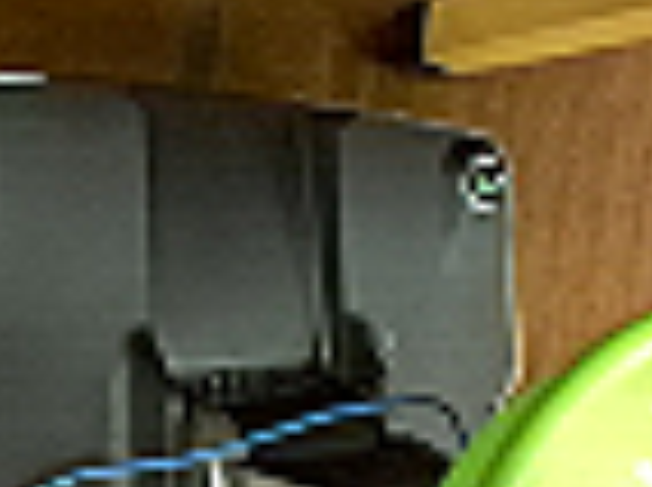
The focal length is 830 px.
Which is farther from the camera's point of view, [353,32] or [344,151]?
[353,32]

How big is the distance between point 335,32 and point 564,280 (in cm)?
60.3

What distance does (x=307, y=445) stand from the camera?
0.594 metres

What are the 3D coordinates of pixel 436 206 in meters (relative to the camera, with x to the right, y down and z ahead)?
(0.106, -0.035, 0.823)

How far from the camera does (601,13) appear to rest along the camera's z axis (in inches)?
35.43

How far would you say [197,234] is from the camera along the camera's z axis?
705mm

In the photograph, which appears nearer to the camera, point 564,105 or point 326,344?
point 326,344

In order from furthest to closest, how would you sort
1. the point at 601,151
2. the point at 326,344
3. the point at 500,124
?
1. the point at 601,151
2. the point at 500,124
3. the point at 326,344

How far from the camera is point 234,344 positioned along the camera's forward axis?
2.337 feet

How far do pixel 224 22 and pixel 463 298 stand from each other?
1.428 feet

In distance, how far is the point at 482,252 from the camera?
2.823ft

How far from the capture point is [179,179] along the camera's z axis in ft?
2.305

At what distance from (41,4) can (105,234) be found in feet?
1.210

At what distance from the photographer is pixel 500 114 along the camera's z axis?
4.218ft

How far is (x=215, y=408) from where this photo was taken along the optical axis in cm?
60.4

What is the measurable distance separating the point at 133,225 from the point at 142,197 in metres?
0.023

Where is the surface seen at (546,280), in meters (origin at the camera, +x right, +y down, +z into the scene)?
(0.357, 0.062, 1.389)

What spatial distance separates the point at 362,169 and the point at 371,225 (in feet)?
0.168

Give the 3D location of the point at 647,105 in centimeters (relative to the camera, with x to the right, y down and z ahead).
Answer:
(55.3, -23.6, 150.5)

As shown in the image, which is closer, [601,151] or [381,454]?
[381,454]

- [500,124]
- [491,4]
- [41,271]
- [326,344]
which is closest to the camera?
[41,271]

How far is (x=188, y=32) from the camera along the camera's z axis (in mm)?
967

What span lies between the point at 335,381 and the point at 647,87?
101.6 centimetres
